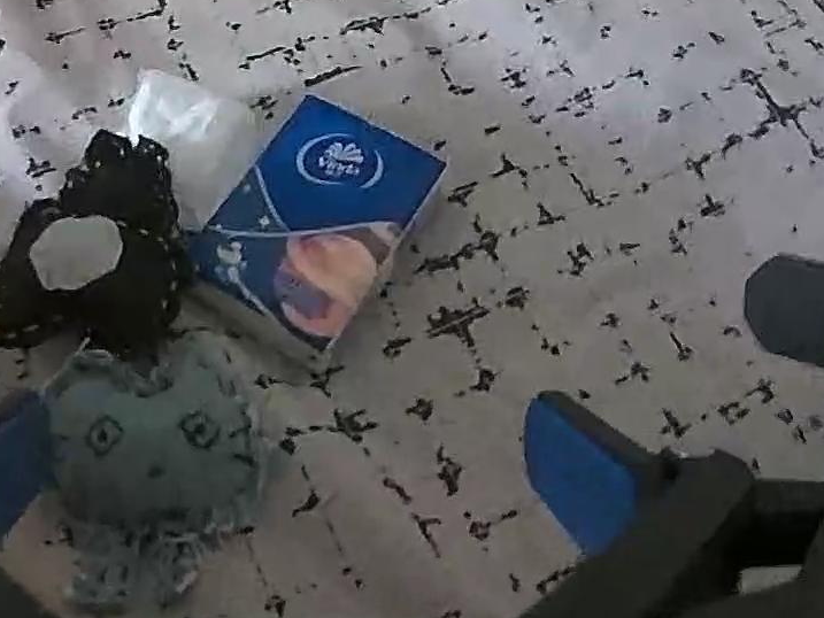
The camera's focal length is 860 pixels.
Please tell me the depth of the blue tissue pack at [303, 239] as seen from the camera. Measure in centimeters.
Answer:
Around 24.2 cm
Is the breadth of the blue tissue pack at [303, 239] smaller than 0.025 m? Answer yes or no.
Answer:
No
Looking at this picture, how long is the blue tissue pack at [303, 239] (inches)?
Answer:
Around 2.9 in
